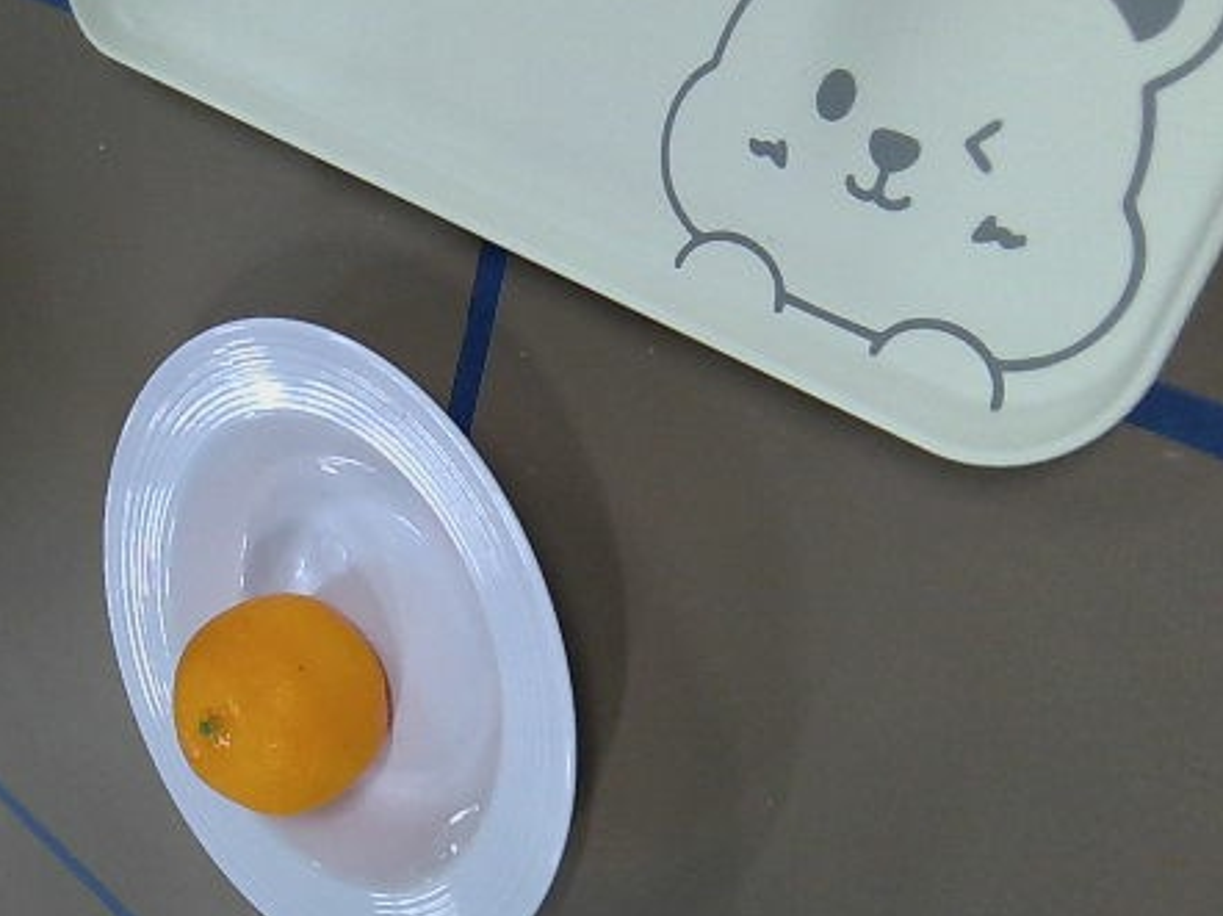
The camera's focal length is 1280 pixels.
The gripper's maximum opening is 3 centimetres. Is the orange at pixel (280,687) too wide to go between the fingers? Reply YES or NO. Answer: YES
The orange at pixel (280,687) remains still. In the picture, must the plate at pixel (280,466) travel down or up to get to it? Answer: Down
